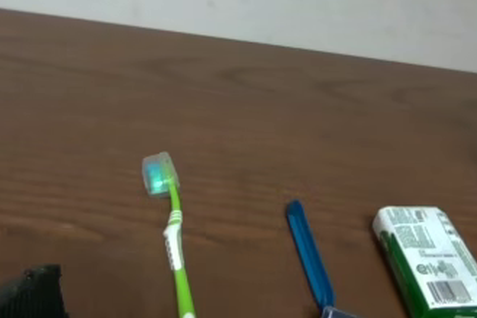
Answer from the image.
Q1. Horizontal alignment with the green packet @ x=444, y=286 requires moving which way, left or right? Tell me briefly.
A1. Relative to the end effector, the green packet @ x=444, y=286 falls on the right.

Q2. What's the depth to the green toothbrush @ x=161, y=180? Tell me briefly.
A2. Relative to the camera, the green toothbrush @ x=161, y=180 sits at a depth of 345 mm.

Q3. With respect to the gripper, is the green toothbrush @ x=161, y=180 located on the left or on the right? Tell me briefly.
A3. The green toothbrush @ x=161, y=180 is positioned to the gripper's left.

